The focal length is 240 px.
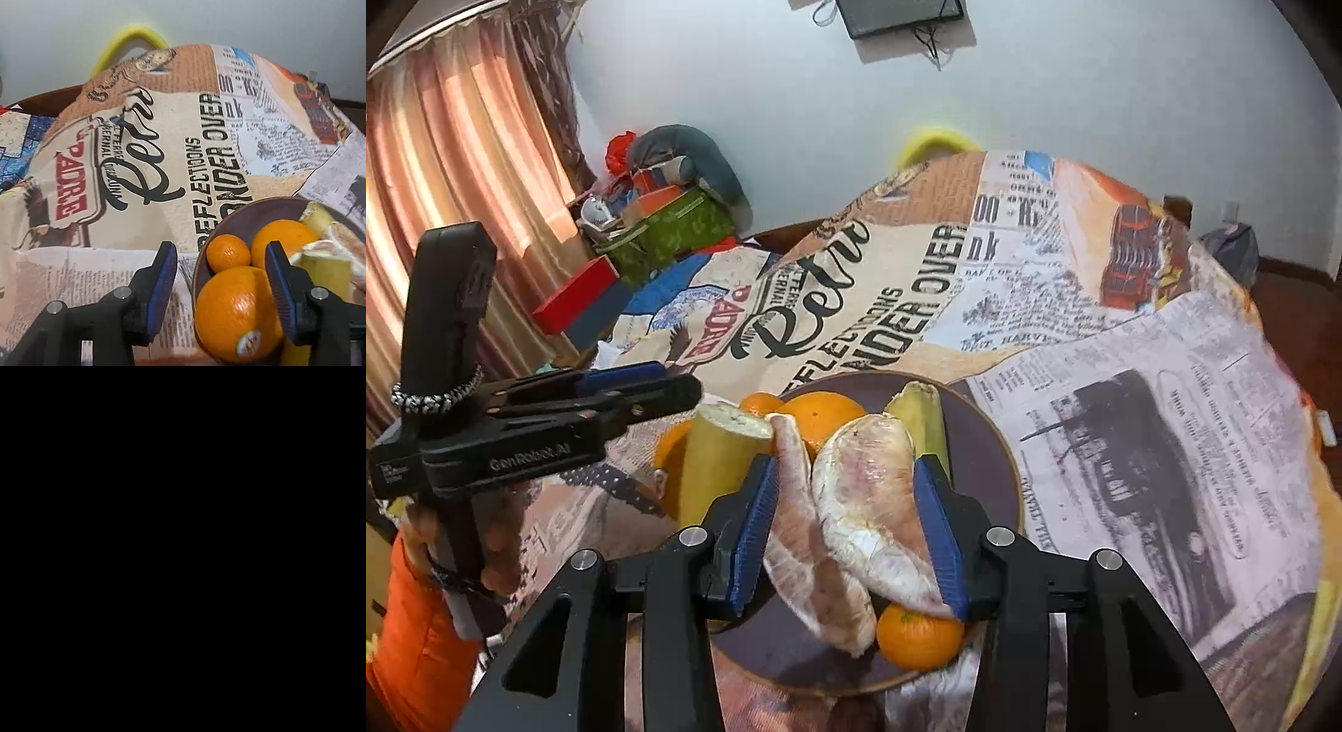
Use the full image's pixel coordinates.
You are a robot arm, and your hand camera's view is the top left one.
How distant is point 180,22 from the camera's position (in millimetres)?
1108

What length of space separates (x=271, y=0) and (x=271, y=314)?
1544mm

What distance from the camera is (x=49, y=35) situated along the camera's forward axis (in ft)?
3.22

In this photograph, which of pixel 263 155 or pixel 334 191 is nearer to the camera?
pixel 334 191

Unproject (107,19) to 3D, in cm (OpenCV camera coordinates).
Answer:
(-44.2, -86.3, 100.9)

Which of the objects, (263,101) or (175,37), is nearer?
(263,101)

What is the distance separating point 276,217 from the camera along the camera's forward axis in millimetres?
213

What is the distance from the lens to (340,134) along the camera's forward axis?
1.201 feet

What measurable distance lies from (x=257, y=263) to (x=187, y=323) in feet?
0.23

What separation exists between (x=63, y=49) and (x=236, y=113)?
1.19m

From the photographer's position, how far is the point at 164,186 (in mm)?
276

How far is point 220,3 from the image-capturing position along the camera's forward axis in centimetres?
104.3

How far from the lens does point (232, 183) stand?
11.12 inches

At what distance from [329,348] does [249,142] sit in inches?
13.18

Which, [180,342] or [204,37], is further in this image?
[204,37]

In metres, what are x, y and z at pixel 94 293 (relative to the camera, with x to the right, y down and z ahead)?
(-0.073, 0.086, 0.167)

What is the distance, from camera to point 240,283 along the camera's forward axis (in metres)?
0.13
